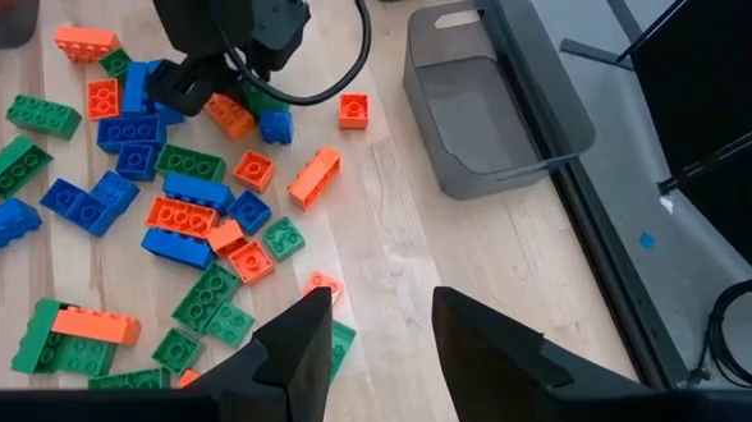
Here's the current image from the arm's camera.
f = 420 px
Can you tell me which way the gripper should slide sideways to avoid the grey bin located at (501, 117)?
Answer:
Left.
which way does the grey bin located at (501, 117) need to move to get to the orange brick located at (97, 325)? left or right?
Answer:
Left.
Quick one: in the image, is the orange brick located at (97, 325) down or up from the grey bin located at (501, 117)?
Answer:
Down.
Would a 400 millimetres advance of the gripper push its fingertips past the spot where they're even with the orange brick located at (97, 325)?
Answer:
Yes.
